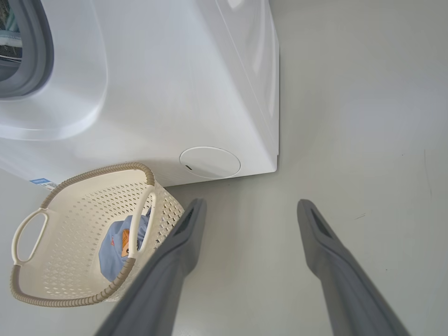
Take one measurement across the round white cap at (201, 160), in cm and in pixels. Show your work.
Actual span: about 11.3 cm
Opposite edges: (179, 157), (240, 167)
Span in the image = sqrt((240 - 179)^2 + (167 - 157)^2) = 62 px
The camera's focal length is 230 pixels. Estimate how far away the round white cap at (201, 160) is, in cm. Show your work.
Depth = focal length * actual span / span in the image = 230 * 11.3 / 62 = 41.9 cm
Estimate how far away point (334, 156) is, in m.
0.416
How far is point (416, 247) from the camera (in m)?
0.302
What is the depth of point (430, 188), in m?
0.330
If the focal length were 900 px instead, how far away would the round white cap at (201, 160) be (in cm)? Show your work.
Depth = focal length * actual span / span in the image = 900 * 11.3 / 62 = 164.0 cm
